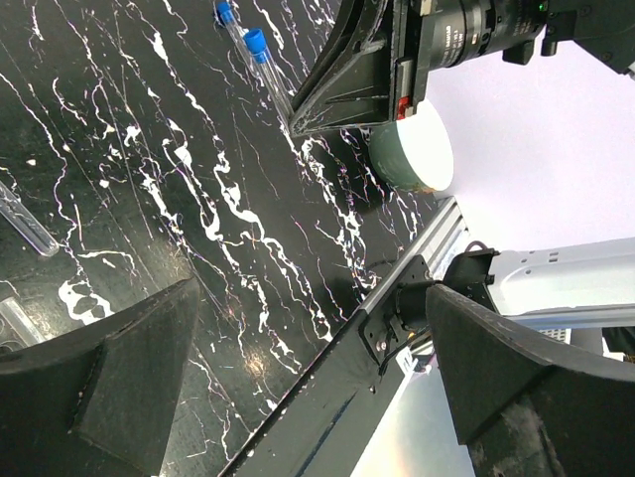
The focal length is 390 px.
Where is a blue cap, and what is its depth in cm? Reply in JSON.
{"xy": [254, 37], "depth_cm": 24.7}
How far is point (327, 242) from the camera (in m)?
0.482
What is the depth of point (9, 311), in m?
0.249
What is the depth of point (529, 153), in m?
0.660
